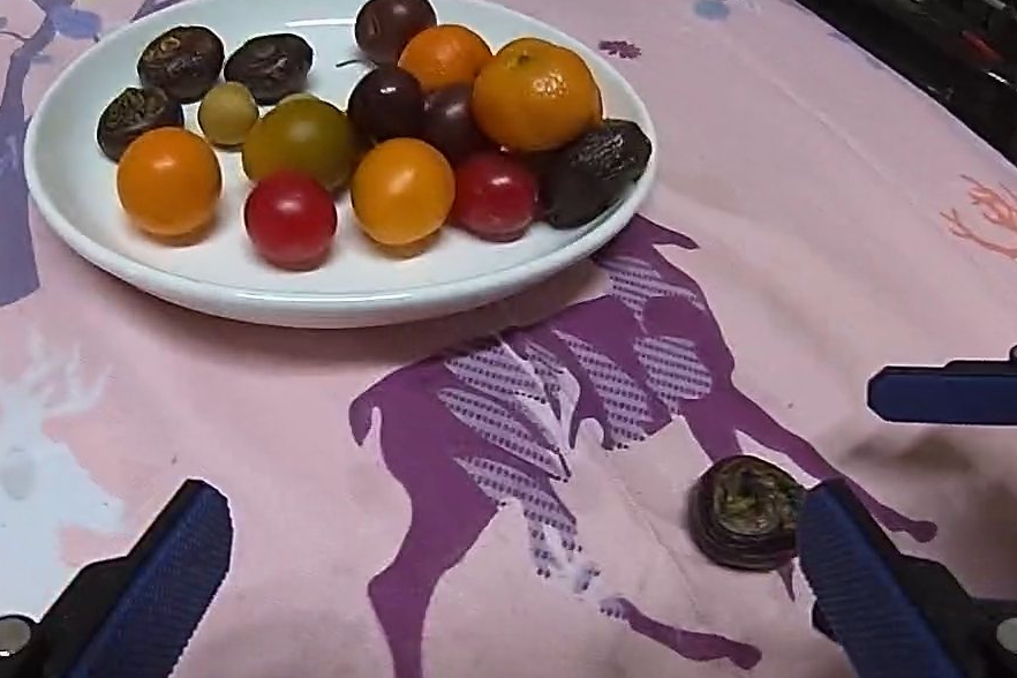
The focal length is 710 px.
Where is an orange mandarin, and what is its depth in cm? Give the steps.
Location: (537, 95)
Edge pixels: (479, 128), (588, 64)
Apparent size = sqrt((588 - 479)^2 + (128 - 64)^2) = 126 px
Real size: about 4.4 cm
Distance from the camera = focal length * real size / apparent size = 710 * 4.4 / 126 = 24.8 cm
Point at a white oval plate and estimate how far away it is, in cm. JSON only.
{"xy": [155, 273], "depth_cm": 17.8}
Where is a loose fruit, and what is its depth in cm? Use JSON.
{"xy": [745, 510], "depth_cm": 18.0}
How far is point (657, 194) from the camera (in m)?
0.307
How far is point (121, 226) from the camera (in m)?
0.224
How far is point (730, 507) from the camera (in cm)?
18.1
